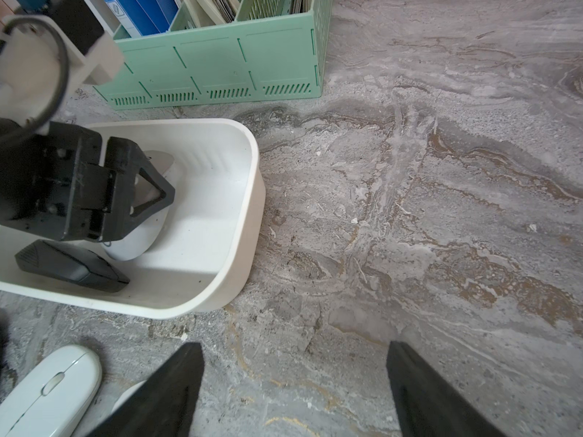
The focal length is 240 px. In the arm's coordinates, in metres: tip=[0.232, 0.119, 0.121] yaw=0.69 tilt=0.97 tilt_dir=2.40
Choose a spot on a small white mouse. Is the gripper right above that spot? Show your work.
Small white mouse: pixel (42, 410)
Going straight down, the gripper lands at: (327, 355)
Error right in the picture: about -0.222 m
Error up in the picture: about -0.038 m
Picture right, in the arm's axes = (cos(yaw), sin(yaw)) = (cos(0.69), sin(0.69)) = (0.771, 0.637)
Picture up, in the arm's axes = (-sin(yaw), cos(yaw)) = (-0.637, 0.771)
Move = error right * picture right + error up * picture up = -0.222 * (0.771, 0.637) + (-0.038) * (-0.637, 0.771) = (-0.147, -0.171) m
Goal = tip + move = (0.232, 0.119) + (-0.147, -0.171) = (0.085, -0.052) m
Length of the move = sqrt((-0.147)^2 + (-0.171)^2) = 0.225 m
Lined up (within 0.02 m)? 0.225 >= 0.02, so no
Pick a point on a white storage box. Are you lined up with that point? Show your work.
White storage box: pixel (190, 274)
Going straight down, the gripper lands at: (327, 355)
Error right in the picture: about -0.131 m
Error up in the picture: about 0.066 m
Picture right, in the arm's axes = (cos(yaw), sin(yaw)) = (cos(0.69), sin(0.69)) = (0.771, 0.637)
Picture up, in the arm's axes = (-sin(yaw), cos(yaw)) = (-0.637, 0.771)
Move = error right * picture right + error up * picture up = -0.131 * (0.771, 0.637) + 0.066 * (-0.637, 0.771) = (-0.143, -0.033) m
Goal = tip + move = (0.232, 0.119) + (-0.143, -0.033) = (0.089, 0.086) m
Length of the move = sqrt((-0.143)^2 + (-0.033)^2) = 0.147 m
Lined up (within 0.02 m)? 0.147 >= 0.02, so no
